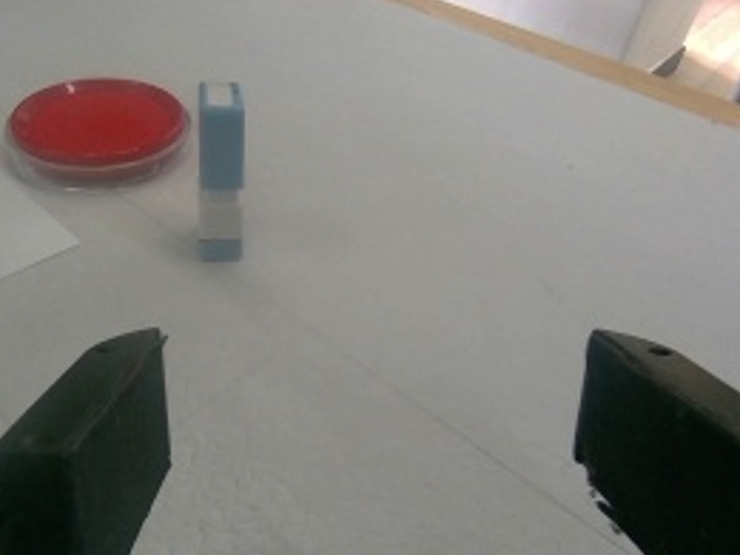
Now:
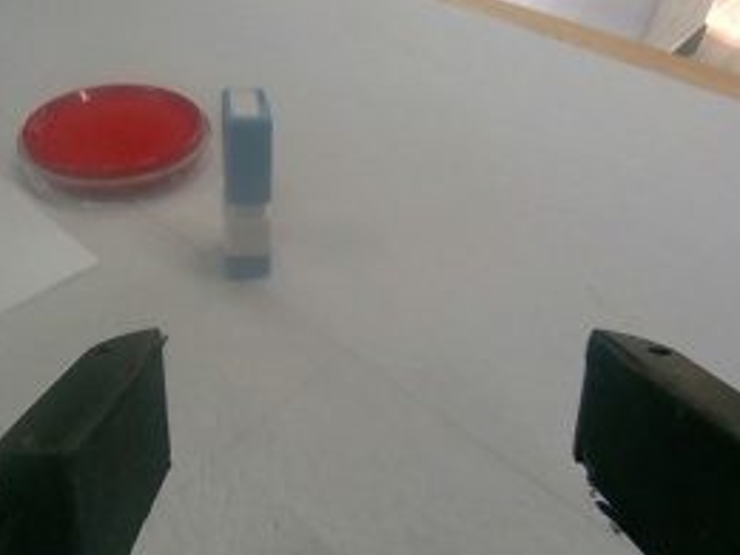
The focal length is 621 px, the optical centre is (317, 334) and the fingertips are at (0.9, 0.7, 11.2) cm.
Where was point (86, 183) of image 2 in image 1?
[70, 169]
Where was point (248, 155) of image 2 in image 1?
[222, 144]
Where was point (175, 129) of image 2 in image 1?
[156, 121]
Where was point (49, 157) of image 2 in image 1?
[35, 144]
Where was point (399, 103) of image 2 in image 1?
[374, 106]
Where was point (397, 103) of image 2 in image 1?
[371, 105]
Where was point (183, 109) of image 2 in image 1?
[165, 103]
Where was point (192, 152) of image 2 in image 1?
[172, 143]
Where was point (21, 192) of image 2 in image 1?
[7, 175]
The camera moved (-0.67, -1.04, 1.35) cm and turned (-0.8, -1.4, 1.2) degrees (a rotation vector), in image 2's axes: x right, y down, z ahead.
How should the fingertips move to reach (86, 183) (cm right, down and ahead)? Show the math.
In image 1: (70, 169)
Lens distortion: small
Without the rotation = (70, 169) rotated by (0.8, 1.4, -1.2) degrees = (83, 166)
Parallax in y = 166 - 183 = -17 px
Pixels from centre = 166 - 334 = -168 px
Depth = (focal length * move down - pixels from centre * move ahead) / parallax = (621 * (-1.04) - (-168) * 1.35) / (-17) = (-645.84 - (-226.8)) / (-17) = -419.04 / (-17) = 24.6 cm
Right of the camera = (x - centre x) * depth / focal length = (86 - 317) * 24.6 / 621 = -9.2 cm
Down from the camera = (y - centre y) * depth / focal length = (183 - 334) * 24.6 / 621 = -6.0 cm
From the fingertips = (right, down, depth) - fingertips = (-9.2, -6.0, 24.6) - (0.9, 0.7, 11.2) = (-10.1, -6.7, 13.4) cm
Between the fingers? no
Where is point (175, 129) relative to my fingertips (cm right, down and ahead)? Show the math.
In image 1: (156, 121)
Lens distortion: small, but the shift is too small to rely on once the turn is undone
Estimated depth: about 26.9 cm
Right of the camera = (x - centre x) * depth / focal length = (175 - 317) * 26.9 / 621 = -6.2 cm
Down from the camera = (y - centre y) * depth / focal length = (129 - 334) * 26.9 / 621 = -8.9 cm
From the fingertips = (right, down, depth) - fingertips = (-6.2, -8.9, 26.9) - (0.9, 0.7, 11.2) = (-7.1, -9.6, 15.7) cm
Between the fingers? no
